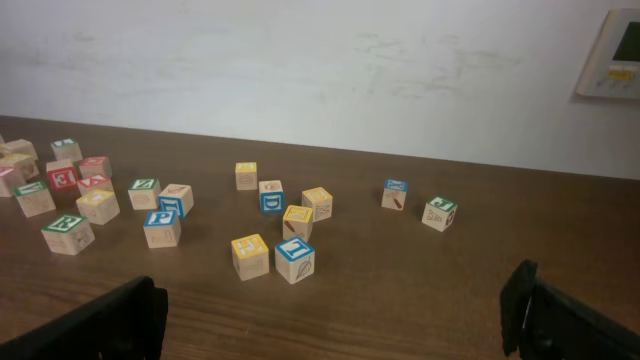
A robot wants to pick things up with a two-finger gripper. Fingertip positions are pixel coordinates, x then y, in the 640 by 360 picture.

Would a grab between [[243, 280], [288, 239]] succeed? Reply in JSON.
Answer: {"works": false, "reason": "blocked"}

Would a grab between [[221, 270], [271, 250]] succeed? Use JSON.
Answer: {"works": true}

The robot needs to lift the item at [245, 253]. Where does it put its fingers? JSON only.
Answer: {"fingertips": [[224, 287], [272, 244]]}

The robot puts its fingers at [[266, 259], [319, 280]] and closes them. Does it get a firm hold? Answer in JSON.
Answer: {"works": false, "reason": "blocked"}

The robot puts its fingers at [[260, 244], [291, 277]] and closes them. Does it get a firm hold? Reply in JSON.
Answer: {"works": false, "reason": "finger_hits_object"}

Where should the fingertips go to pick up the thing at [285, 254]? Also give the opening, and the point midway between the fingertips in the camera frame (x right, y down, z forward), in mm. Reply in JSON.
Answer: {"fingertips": [[272, 292], [324, 253]], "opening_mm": 78, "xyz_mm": [-17, 97, 339]}

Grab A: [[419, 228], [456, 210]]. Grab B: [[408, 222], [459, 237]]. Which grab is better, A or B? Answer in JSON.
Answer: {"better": "A", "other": "misses"}

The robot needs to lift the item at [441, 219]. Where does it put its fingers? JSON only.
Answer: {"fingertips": [[416, 212], [460, 224]]}

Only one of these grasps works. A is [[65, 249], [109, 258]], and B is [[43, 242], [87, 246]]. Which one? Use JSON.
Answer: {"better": "B", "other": "finger_hits_object"}

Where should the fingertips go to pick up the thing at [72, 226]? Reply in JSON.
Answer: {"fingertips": [[25, 248], [106, 240]]}

